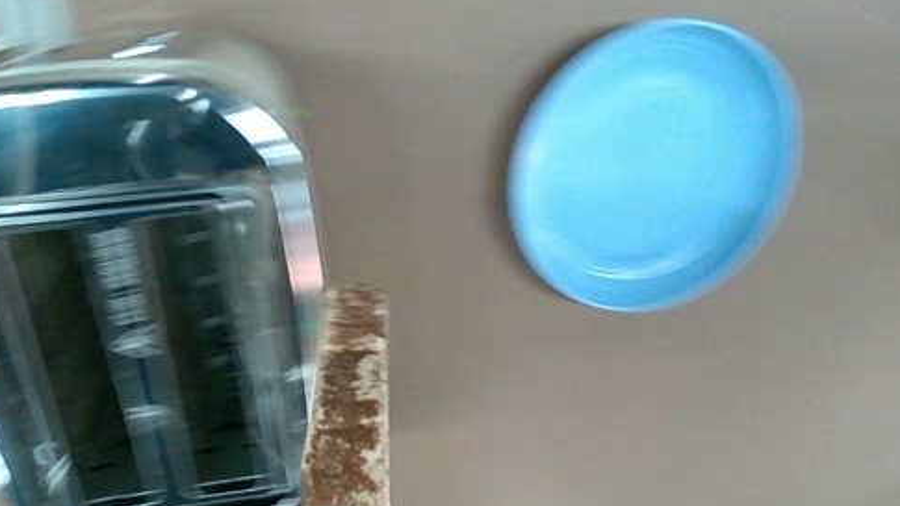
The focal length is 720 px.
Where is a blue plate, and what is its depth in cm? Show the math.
Position in the image: (659, 145)
Edges: (655, 21), (655, 308)
Size in pixels = 308 − 21 = 287 px
True size ≈ 19.9 cm
Distance = focal length × true size ÷ size in pixels = 720 × 19.9 ÷ 287 = 49.9 cm
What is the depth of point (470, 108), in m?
0.46
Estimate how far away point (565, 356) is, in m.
0.56
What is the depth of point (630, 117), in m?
0.47
